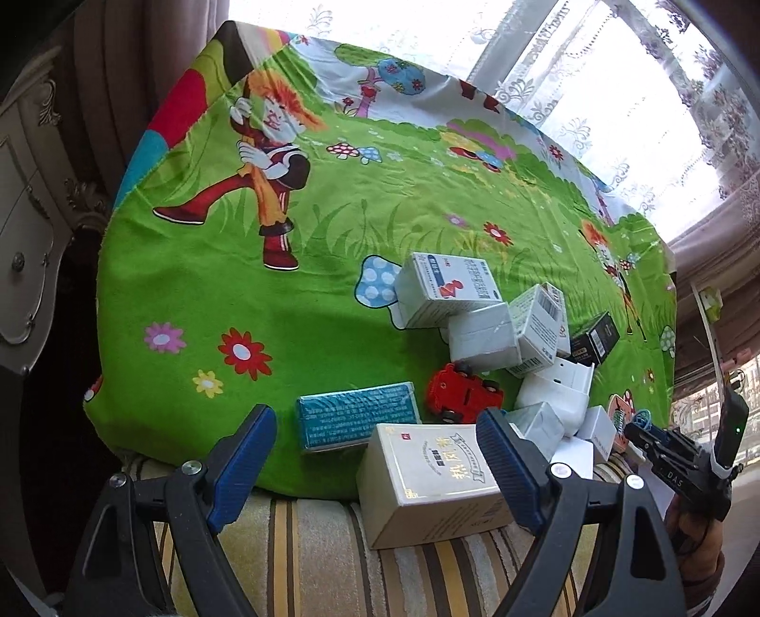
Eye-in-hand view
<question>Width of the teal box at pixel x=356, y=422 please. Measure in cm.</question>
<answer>3</answer>
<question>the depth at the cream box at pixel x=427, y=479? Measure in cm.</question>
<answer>12</answer>
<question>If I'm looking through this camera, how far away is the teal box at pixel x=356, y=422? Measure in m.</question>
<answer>0.15</answer>
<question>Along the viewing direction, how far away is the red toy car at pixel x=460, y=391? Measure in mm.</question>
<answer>176</answer>
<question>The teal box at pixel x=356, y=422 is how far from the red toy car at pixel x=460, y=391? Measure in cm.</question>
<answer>7</answer>
